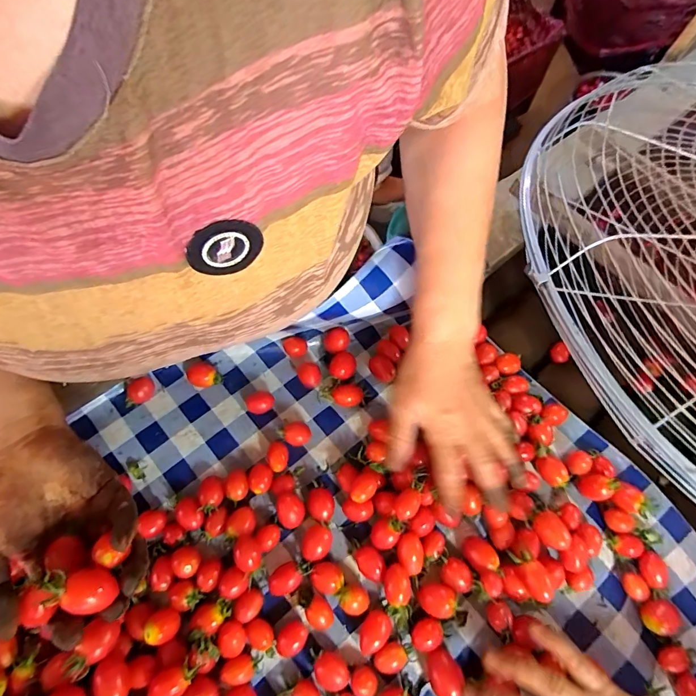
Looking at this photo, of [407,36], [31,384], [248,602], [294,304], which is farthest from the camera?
[248,602]

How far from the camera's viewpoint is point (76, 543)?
0.271 metres

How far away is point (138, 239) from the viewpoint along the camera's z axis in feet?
0.631

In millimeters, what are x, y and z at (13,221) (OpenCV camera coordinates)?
(-144, -53, 176)

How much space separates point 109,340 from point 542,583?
0.374 metres

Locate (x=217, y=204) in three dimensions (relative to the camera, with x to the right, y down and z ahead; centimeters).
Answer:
(-6.0, -6.4, 18.9)

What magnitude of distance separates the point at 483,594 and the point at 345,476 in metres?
0.153

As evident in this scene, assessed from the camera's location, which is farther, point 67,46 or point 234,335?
point 234,335

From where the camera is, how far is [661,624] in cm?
35.2

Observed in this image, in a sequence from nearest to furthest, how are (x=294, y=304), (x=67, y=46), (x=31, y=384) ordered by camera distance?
(x=67, y=46)
(x=294, y=304)
(x=31, y=384)

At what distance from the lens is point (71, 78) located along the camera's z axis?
0.150 meters

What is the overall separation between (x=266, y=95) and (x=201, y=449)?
1.080 feet

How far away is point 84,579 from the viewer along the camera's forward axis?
0.238 meters

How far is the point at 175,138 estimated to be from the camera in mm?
169

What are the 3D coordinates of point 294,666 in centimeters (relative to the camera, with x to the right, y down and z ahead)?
(-4.5, 27.0, 32.8)

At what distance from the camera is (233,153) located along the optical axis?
17.6 centimetres

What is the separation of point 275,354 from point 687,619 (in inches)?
18.06

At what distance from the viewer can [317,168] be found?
189mm

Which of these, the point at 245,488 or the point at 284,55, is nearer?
the point at 284,55

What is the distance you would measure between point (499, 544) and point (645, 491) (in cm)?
15.4

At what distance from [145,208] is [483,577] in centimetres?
37.2

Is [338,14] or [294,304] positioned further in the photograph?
[294,304]

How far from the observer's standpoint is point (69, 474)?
0.276 m
